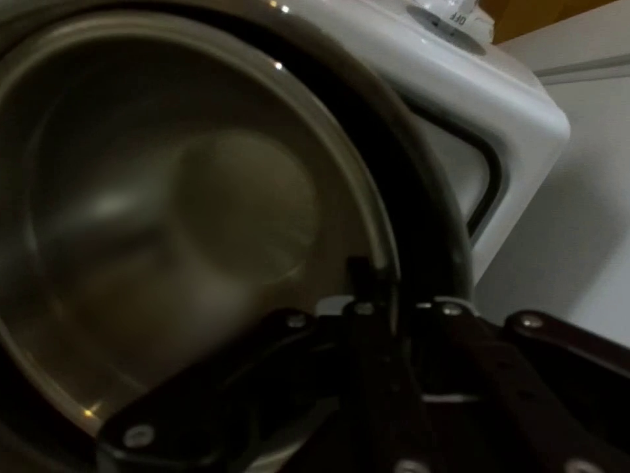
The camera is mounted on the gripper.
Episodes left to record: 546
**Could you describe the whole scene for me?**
A round, shiny metal vessel sits within a larger dark-rimmed one on the left, seen from above. Black gripper parts with metal screws cover the bottom of the view. On the right is the rounded white corner of what looks like a stove, with a pale surface beyond it.

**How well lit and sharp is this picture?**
Dim and somewhat blurry

**please estimate depth for the surface at [77, 120]**
I'd estimate 17.5 cm.

**Who is nearer to the camera, the point at [160, 197] or the surface at [589, 211]?**
It's the point at [160, 197].

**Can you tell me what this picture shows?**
A dark gripper reaches over a shiny metal pot-like container that sits inside a larger round one, beside a white appliance.

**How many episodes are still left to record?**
546 episodes

